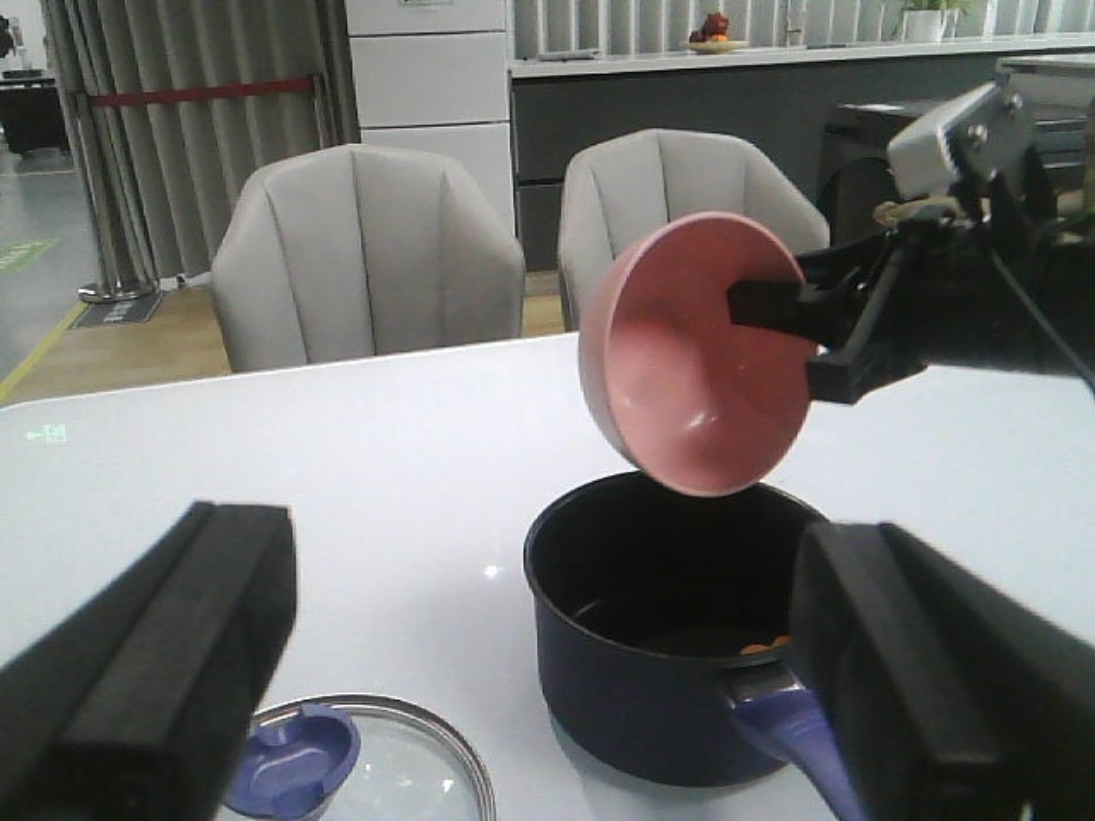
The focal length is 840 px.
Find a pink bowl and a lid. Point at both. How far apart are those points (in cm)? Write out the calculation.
Pink bowl: at (697, 394), depth ≈ 43.3 cm
Lid: at (416, 770), depth ≈ 42.4 cm
Offset in the image plane ≈ 23.5 cm
Depth offset = 43.3 - 42.4 = 0.9 cm
Distance = sqrt(offset in the image plane^2 + depth offset^2) = sqrt(23.5^2 + 0.9^2) = 23.5 cm
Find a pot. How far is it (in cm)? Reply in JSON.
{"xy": [656, 582], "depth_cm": 52.7}
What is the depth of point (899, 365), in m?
0.361
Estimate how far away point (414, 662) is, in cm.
49.1
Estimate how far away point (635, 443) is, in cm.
39.7
